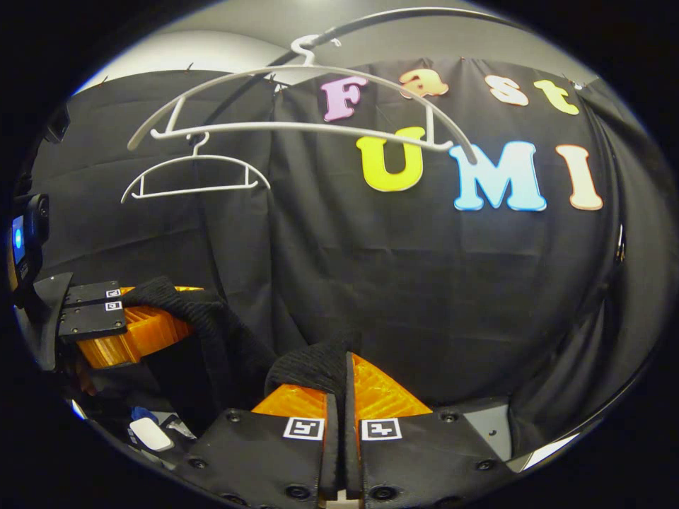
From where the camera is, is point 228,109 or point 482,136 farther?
point 228,109

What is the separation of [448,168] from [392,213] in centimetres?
30.1

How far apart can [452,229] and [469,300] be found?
0.298 meters

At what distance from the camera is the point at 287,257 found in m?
1.053

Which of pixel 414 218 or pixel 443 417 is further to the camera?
pixel 414 218

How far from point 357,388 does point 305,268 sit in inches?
38.07

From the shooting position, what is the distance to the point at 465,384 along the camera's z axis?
0.714 metres

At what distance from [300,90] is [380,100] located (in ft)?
1.779

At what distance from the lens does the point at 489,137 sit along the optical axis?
0.607 meters

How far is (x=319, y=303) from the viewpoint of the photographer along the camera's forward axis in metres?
1.021

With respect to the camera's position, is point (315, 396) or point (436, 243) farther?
point (436, 243)

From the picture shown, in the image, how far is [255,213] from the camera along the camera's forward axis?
39.33 inches

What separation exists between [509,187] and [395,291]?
2.083ft

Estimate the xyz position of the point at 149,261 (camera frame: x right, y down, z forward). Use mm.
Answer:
(-743, 26, 650)

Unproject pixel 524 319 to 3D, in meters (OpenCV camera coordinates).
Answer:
(0.682, 0.269, 0.592)

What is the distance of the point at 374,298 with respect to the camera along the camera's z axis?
0.890 meters

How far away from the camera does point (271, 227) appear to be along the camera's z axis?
3.522 ft

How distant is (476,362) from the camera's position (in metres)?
0.688

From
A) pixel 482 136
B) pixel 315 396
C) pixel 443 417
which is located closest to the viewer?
pixel 443 417

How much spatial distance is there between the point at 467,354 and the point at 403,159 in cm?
91.9

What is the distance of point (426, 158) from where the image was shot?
0.756m

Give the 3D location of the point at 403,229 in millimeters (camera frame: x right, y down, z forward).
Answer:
(241, -108, 824)

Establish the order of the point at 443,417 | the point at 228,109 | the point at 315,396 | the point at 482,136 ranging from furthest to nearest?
the point at 228,109
the point at 482,136
the point at 315,396
the point at 443,417
